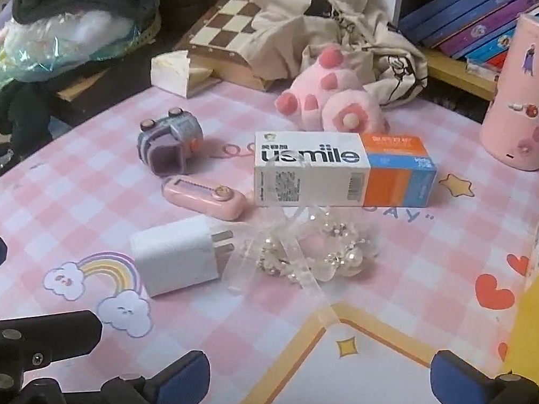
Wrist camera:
### Any idea how wide the box at (326, 169) is?
Options: 9 centimeters | 6 centimeters
6 centimeters

